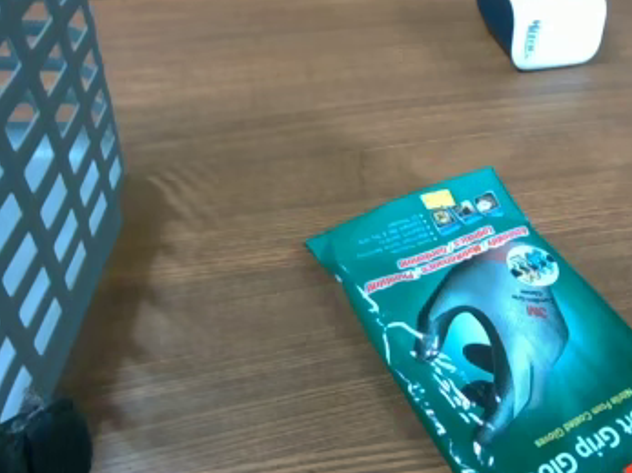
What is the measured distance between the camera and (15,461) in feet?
0.268

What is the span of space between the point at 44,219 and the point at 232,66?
11.02 inches

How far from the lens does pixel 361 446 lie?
291 mm

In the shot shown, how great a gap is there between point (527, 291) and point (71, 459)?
0.279 m

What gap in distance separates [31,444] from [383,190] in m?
0.343

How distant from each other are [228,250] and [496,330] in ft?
0.563

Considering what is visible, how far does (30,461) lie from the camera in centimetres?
8.5

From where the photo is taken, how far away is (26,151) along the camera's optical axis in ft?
0.814

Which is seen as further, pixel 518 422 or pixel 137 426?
pixel 137 426

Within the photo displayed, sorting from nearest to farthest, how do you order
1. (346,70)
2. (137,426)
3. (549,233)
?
(137,426) < (549,233) < (346,70)

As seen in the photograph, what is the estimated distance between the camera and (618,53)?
0.520m

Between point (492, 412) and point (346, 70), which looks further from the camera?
point (346, 70)

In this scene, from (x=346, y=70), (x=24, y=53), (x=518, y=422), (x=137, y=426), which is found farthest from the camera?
(x=346, y=70)

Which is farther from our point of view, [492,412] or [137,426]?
[137,426]

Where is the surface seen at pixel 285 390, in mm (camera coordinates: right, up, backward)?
(-15, -80, -314)

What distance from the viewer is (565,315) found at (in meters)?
0.315

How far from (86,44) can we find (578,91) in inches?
15.04

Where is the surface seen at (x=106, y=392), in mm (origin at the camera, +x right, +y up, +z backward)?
(-105, -79, -320)

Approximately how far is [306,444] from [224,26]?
16.48 inches

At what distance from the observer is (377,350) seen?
1.027ft

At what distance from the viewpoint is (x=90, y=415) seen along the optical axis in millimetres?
313

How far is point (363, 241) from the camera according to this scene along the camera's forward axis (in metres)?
0.356

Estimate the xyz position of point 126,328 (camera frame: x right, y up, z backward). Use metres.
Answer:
(-0.103, -0.051, -0.347)
